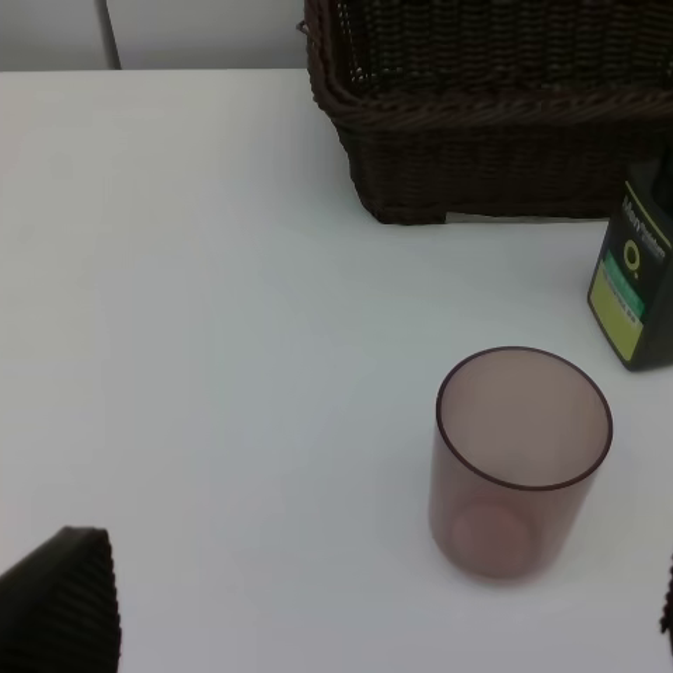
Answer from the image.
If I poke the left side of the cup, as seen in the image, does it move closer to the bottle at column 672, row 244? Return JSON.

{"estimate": "yes"}

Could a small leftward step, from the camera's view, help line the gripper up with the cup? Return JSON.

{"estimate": "no"}

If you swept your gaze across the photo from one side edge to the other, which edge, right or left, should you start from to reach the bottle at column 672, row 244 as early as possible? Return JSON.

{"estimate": "right"}

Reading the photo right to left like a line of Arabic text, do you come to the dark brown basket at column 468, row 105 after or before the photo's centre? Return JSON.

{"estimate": "before"}

